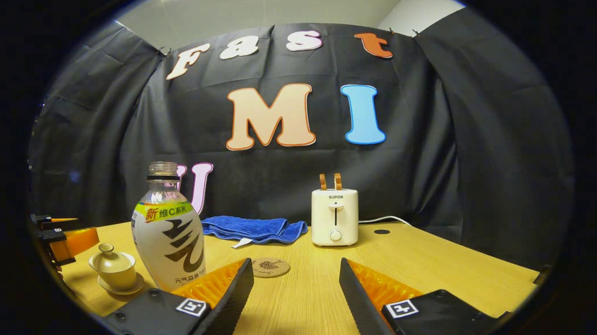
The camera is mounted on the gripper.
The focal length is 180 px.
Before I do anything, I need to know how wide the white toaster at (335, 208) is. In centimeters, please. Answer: 12.1cm.
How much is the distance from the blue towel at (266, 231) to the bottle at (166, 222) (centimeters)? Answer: 49.0cm.
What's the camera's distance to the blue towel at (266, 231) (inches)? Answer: 23.1in.
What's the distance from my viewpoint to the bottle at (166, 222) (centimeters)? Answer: 11.9cm.
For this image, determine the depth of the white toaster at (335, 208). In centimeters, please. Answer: 45.4cm.
